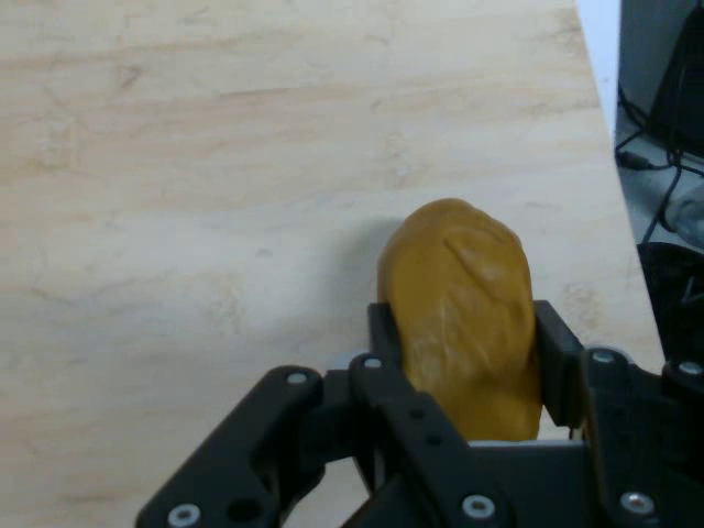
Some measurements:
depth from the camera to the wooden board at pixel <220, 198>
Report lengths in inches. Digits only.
10.2

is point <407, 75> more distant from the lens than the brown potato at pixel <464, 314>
Yes

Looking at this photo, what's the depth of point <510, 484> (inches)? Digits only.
4.3

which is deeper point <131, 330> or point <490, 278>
point <131, 330>

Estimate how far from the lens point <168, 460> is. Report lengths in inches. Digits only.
9.3

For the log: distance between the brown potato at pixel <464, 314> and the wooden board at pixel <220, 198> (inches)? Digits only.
4.7

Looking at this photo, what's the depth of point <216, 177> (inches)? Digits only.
10.3

